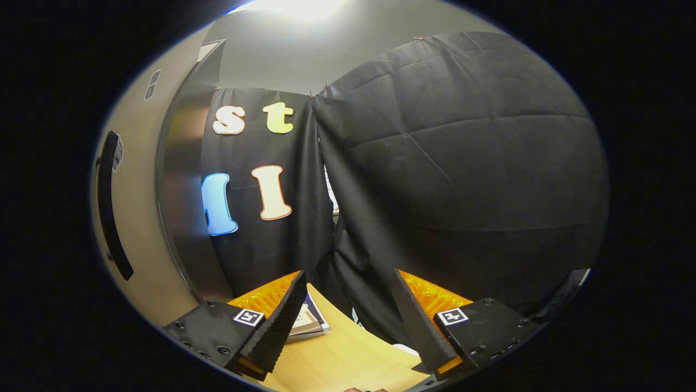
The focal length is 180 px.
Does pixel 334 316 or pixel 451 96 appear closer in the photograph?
pixel 451 96

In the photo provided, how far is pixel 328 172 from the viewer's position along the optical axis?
3.124 feet

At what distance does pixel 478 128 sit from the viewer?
0.366 metres

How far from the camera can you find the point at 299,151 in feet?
3.224

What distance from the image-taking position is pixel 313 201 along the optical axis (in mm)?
970

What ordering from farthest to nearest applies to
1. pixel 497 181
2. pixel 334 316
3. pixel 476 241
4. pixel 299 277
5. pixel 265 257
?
1. pixel 265 257
2. pixel 334 316
3. pixel 476 241
4. pixel 497 181
5. pixel 299 277

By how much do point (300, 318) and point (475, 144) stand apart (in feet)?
2.619

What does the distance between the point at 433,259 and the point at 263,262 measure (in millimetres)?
773

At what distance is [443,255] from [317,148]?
923 mm

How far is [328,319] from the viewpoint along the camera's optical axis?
0.518 meters

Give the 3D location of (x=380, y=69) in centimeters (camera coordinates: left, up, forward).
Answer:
(-14.8, 70.2, 59.3)

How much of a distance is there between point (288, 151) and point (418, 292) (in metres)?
1.018

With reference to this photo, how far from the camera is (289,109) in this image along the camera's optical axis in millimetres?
971

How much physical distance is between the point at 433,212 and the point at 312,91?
1.373m

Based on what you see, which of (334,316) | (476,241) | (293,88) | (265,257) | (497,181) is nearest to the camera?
(497,181)

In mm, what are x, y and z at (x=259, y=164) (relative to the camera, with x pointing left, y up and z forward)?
(473, 215, 810)

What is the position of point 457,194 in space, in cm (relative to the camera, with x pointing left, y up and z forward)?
(-32.5, 2.1, 45.6)

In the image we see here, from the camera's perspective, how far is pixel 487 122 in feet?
1.115

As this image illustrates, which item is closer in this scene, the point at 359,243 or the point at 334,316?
the point at 334,316

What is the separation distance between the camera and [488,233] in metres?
0.386

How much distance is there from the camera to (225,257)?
0.612 m

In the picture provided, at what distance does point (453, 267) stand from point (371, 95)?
86.1 centimetres
